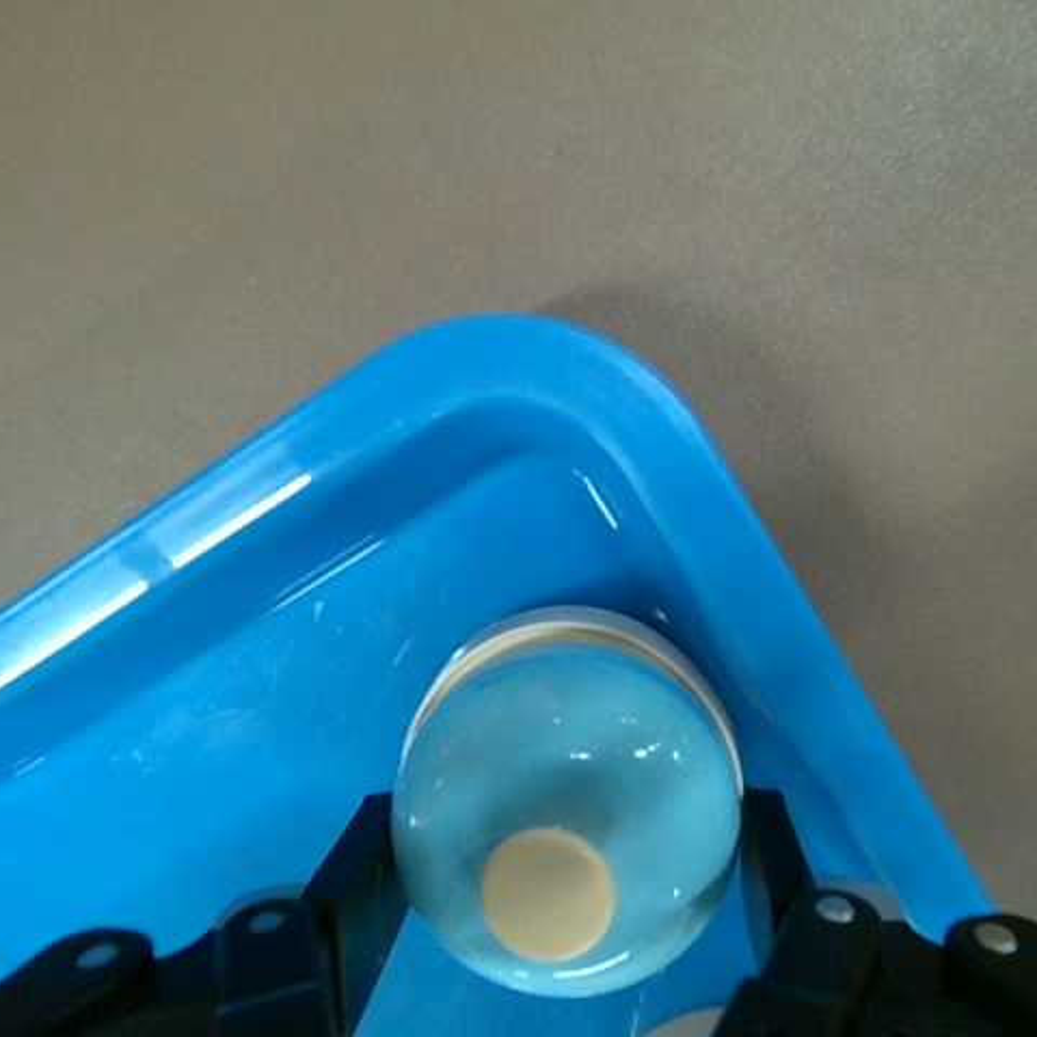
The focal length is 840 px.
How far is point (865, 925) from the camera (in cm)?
10.9
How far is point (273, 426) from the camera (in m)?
0.13
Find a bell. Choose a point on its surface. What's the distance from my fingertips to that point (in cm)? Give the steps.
Where the fingertips would meet: at (571, 826), depth ~ 16.4 cm
Bell: at (567, 809), depth ~ 12.2 cm
Forward = object depth - fingertip depth = 12.2 - 16.4 = -4.2 cm
Right of the fingertips ~ 0.2 cm
Down from the fingertips ~ -1.8 cm
Straight-line distance = sqrt(forward**2 + right**2 + down**2) = sqrt((-4.2)**2 + 0.2**2 + (-1.8)**2) = 4.6 cm
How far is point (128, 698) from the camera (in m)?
0.17
